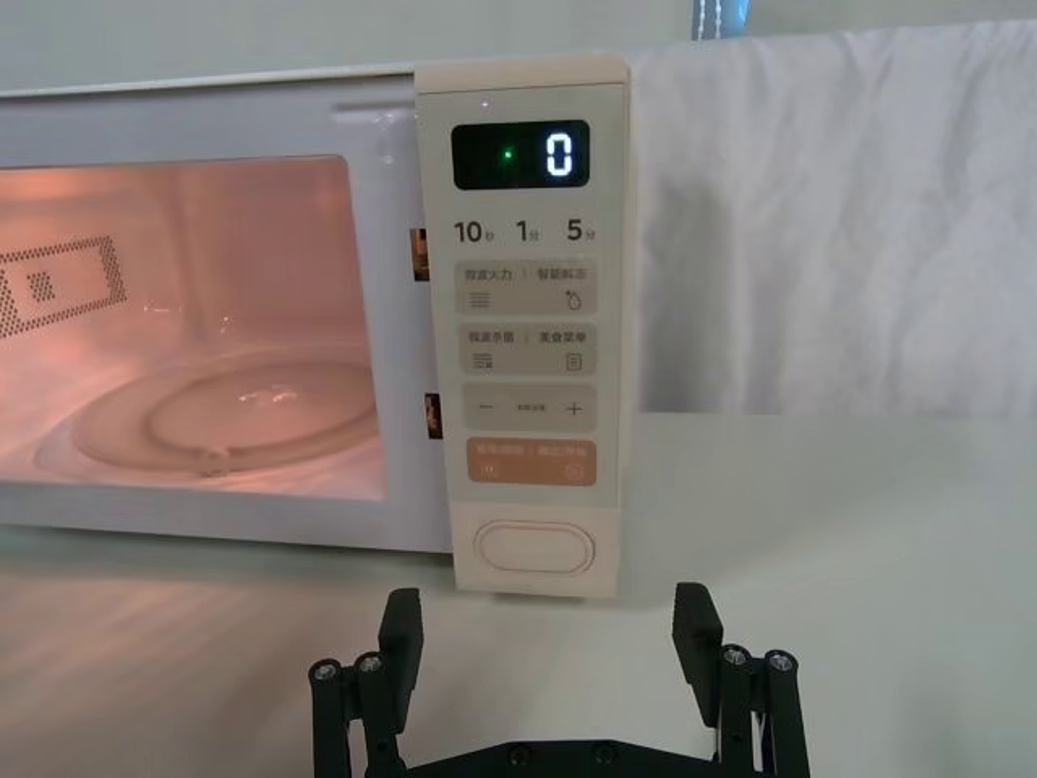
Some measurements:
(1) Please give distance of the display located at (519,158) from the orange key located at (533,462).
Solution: 5.1 inches
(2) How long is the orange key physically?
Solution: 2.3 inches
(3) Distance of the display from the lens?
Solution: 9.6 inches
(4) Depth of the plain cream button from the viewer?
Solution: 12.1 inches
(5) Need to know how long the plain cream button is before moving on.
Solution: 2.3 inches
